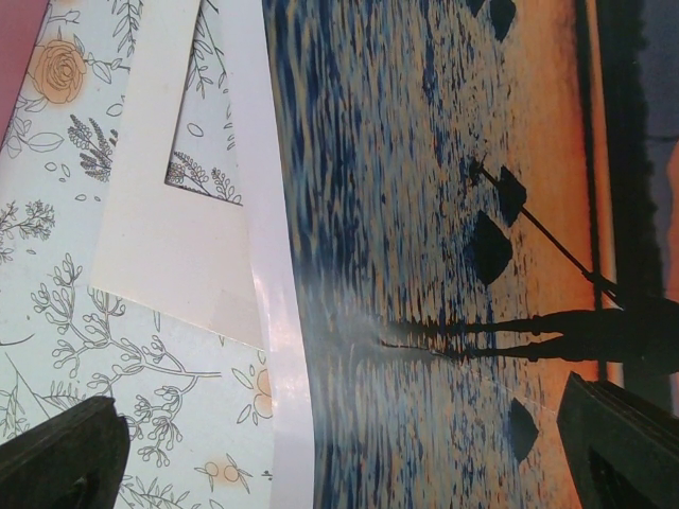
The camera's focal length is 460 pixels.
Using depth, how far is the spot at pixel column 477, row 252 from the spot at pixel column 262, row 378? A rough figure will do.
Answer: 9 cm
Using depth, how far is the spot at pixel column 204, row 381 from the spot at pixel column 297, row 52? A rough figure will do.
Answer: 13 cm
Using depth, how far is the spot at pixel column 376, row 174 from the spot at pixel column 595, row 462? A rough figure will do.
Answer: 10 cm
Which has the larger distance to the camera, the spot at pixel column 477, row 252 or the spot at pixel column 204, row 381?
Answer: the spot at pixel column 204, row 381
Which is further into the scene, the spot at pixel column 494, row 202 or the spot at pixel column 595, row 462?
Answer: the spot at pixel column 494, row 202
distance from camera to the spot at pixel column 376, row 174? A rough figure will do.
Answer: 15 cm
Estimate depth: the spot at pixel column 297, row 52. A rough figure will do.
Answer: 16 cm
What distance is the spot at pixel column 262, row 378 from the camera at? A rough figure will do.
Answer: 17 cm
